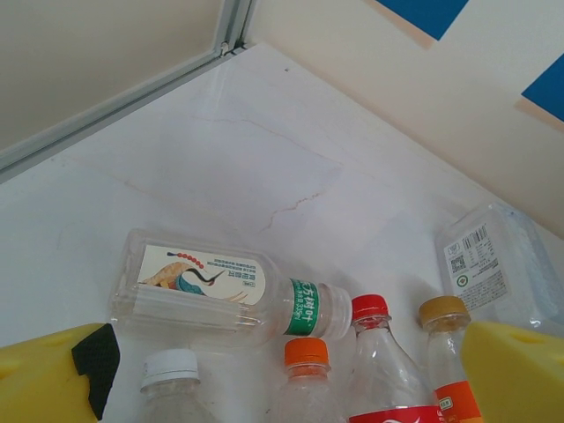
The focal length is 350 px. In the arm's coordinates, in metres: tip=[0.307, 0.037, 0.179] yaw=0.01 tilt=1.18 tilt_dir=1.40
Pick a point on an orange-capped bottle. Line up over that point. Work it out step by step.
Orange-capped bottle: at (306, 357)
Going straight down, the gripper lands at: (199, 415)
Gap right in the image ≈ 0.066 m
Gap up in the image ≈ 0.039 m
Image right, in the arm's axes = (cos(yaw), sin(yaw)) = (cos(0.01), sin(0.01)) = (1.000, 0.010)
Image up, in the arm's axes = (-sin(yaw), cos(yaw)) = (-0.010, 1.000)
Move = gap right × image right + gap up × image up = 0.066 × (1.000, 0.010) + 0.039 × (-0.010, 1.000) = (0.066, 0.040) m
Target = tip + move = (0.307, 0.037) + (0.066, 0.040) = (0.373, 0.077) m
Distance to move = √(0.066² + 0.040²) = 0.077 m
Lined up before moving (within 0.02 m)? 0.077 ≥ 0.02, so no
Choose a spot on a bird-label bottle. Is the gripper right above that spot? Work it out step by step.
Bird-label bottle: at (211, 286)
Going straight down, the gripper lands at: (199, 415)
Gap right in the image ≈ -0.005 m (measured in the arm's xy plane; from this camera angle, the point appears right of the landing spot)
Gap up in the image ≈ 0.066 m
Image right, in the arm's axes = (cos(yaw), sin(yaw)) = (cos(0.01), sin(0.01)) = (1.000, 0.010)
Image up, in the arm's axes = (-sin(yaw), cos(yaw)) = (-0.010, 1.000)
Move = gap right × image right + gap up × image up = -0.005 × (1.000, 0.010) + 0.066 × (-0.010, 1.000) = (-0.006, 0.066) m
Target = tip + move = (0.307, 0.037) + (-0.006, 0.066) = (0.301, 0.103) m
Distance to move = √((-0.006)² + 0.066²) = 0.066 m
Lined up (within 0.02 m)? 0.066 ≥ 0.02, so no
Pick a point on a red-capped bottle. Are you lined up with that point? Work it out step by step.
Red-capped bottle: at (374, 352)
Going straight down, the gripper lands at: (199, 415)
Gap right in the image ≈ 0.116 m
Gap up in the image ≈ 0.046 m
Image right, in the arm's axes = (cos(yaw), sin(yaw)) = (cos(0.01), sin(0.01)) = (1.000, 0.010)
Image up, in the arm's axes = (-sin(yaw), cos(yaw)) = (-0.010, 1.000)
Move = gap right × image right + gap up × image up = 0.116 × (1.000, 0.010) + 0.046 × (-0.010, 1.000) = (0.116, 0.047) m
Target = tip + move = (0.307, 0.037) + (0.116, 0.047) = (0.423, 0.084) m
Distance to move = √(0.116² + 0.047²) = 0.125 m
Lined up (within 0.02 m)? 0.125 ≥ 0.02, so no
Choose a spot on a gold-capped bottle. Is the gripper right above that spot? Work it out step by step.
Gold-capped bottle: at (443, 326)
Going straight down, the gripper lands at: (199, 415)
Gap right in the image ≈ 0.202 m
Gap up in the image ≈ 0.081 m
Image right, in the arm's axes = (cos(yaw), sin(yaw)) = (cos(0.01), sin(0.01)) = (1.000, 0.010)
Image up, in the arm's axes = (-sin(yaw), cos(yaw)) = (-0.010, 1.000)
Move = gap right × image right + gap up × image up = 0.202 × (1.000, 0.010) + 0.081 × (-0.010, 1.000) = (0.201, 0.083) m
Target = tip + move = (0.307, 0.037) + (0.201, 0.083) = (0.508, 0.120) m
Distance to move = √(0.201² + 0.083²) = 0.217 m
Lined up (within 0.02 m)? 0.217 ≥ 0.02, so no
